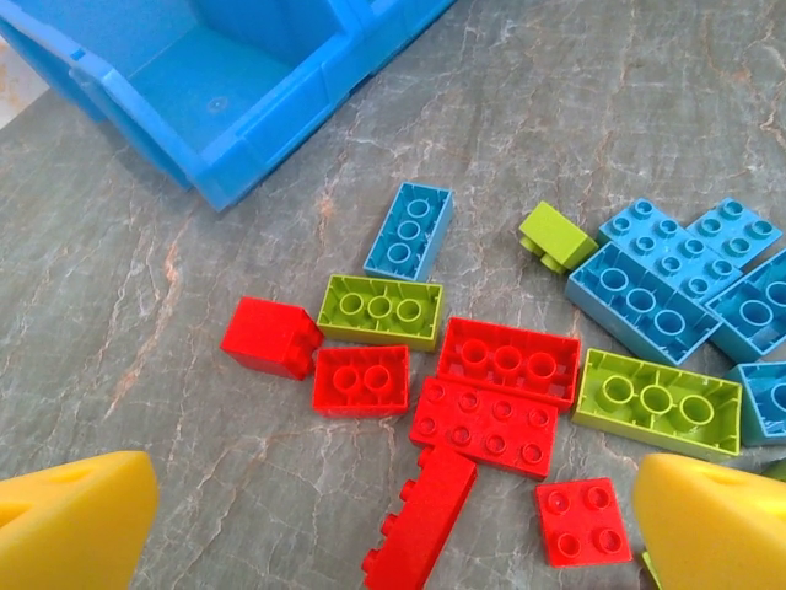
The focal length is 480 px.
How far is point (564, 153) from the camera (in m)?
0.310
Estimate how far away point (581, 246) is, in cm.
24.4
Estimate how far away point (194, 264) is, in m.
0.324
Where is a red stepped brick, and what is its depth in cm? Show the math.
Location: (272, 337)
Edge pixels: (264, 372), (280, 304)
Span in pixels = √((280 − 264)² + (372 − 304)²) = 70 px
Real span ≈ 3.9 cm
Distance = focal length × real span / span in pixels = 480 × 3.9 / 70 = 26.7 cm
